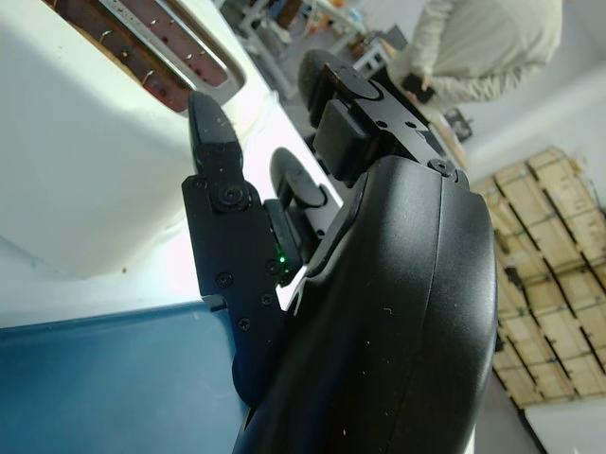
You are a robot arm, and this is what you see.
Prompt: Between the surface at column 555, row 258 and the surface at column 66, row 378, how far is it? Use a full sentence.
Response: The vector from the surface at column 66, row 378 to the surface at column 555, row 258 has a length of 3.865 m.

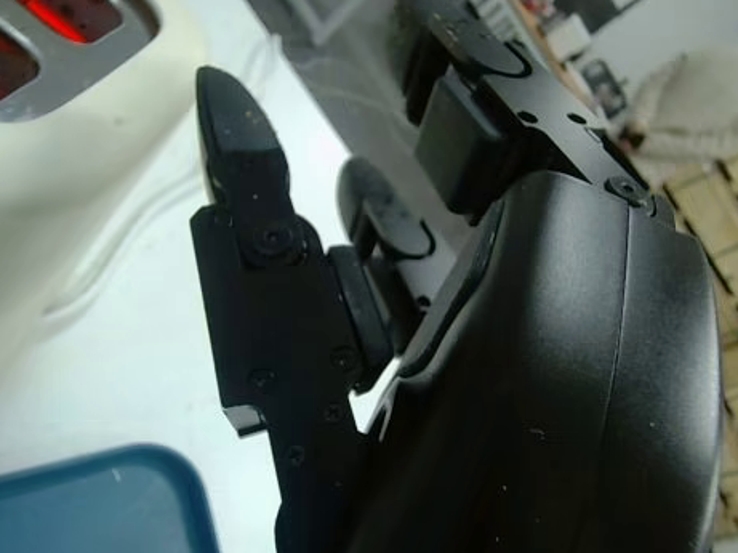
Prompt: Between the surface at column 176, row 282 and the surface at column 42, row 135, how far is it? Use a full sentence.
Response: The vector from the surface at column 42, row 135 to the surface at column 176, row 282 has a length of 0.218 m.

